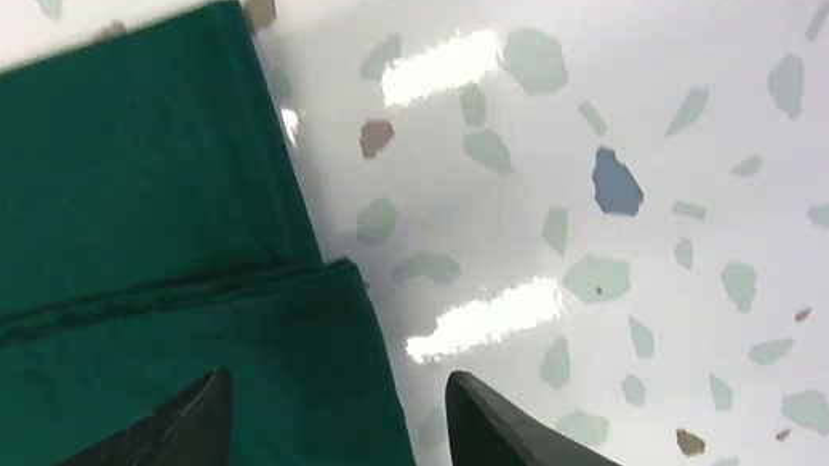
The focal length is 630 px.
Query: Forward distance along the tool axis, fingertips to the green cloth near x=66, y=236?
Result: Roughly 4.7 cm ahead of the tips.
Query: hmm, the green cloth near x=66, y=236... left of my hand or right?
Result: For the green cloth near x=66, y=236, it's left.
